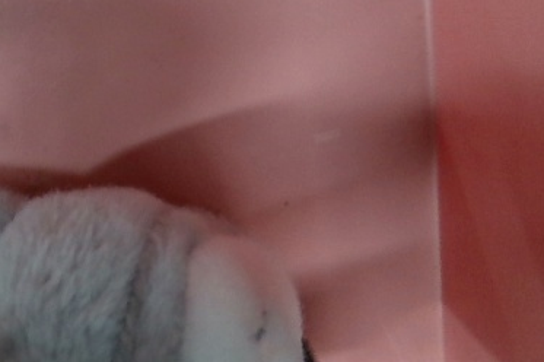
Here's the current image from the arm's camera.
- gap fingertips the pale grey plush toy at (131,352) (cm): 7.1
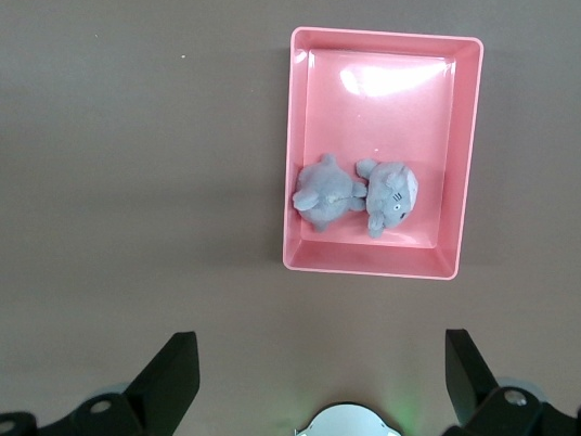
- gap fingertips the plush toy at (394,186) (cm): 42.5
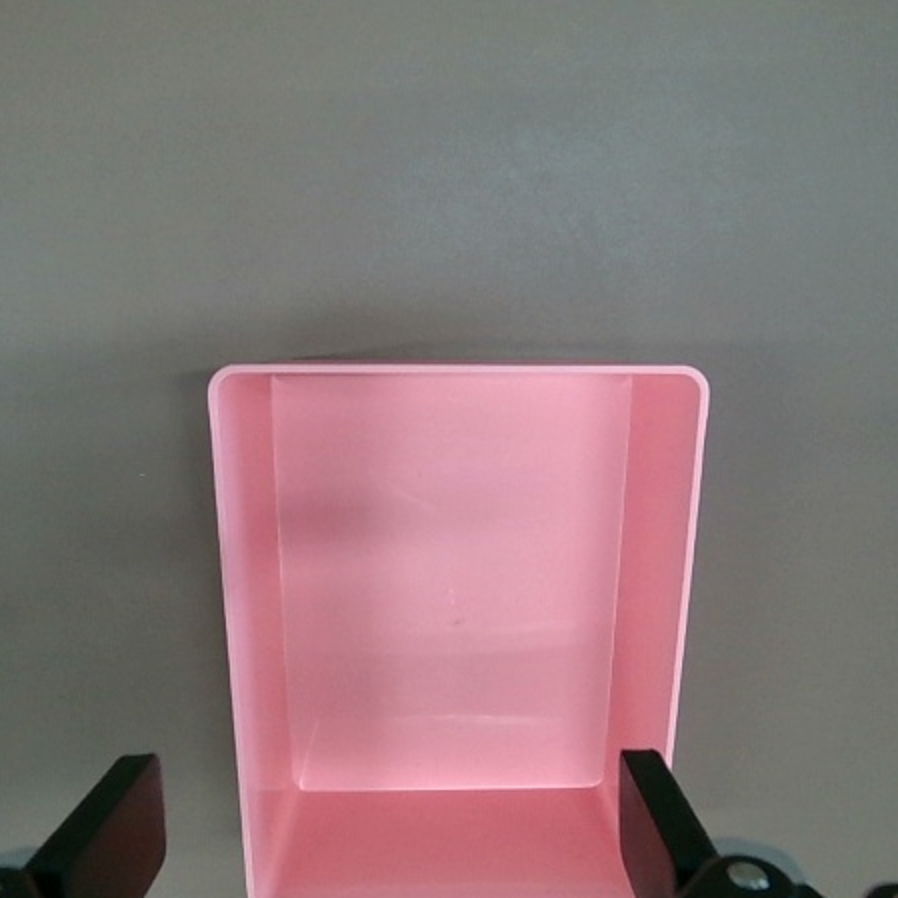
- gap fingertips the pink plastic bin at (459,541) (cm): 33.1
